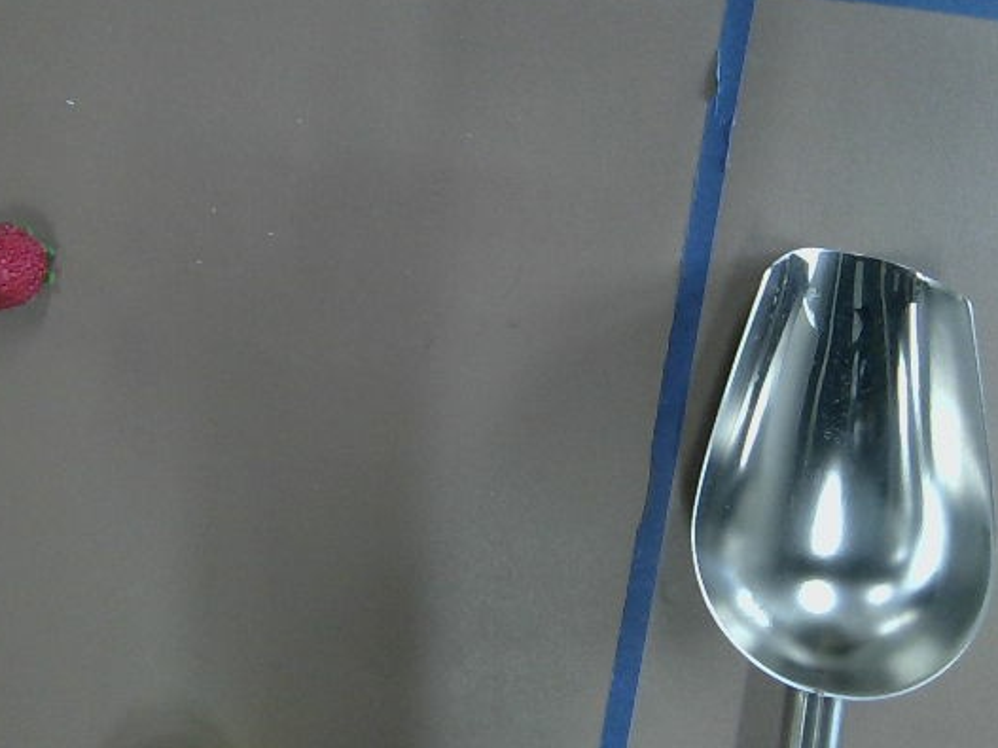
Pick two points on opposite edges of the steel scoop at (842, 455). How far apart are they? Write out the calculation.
Physical size ≈ 15.1 cm
Edge pixels: (842, 254), (842, 699)
Size in pixels = 699 - 254 = 445 px
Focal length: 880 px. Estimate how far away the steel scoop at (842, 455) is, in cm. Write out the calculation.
Depth = focal length · physical size / size in pixels = 880 · 15.1 / 445 = 29.9 cm
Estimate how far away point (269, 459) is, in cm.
33.5
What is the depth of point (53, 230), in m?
0.336
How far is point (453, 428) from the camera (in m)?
0.330
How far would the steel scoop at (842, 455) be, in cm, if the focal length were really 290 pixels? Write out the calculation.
Depth = focal length · physical size / size in pixels = 290 · 15.1 / 445 = 9.8 cm
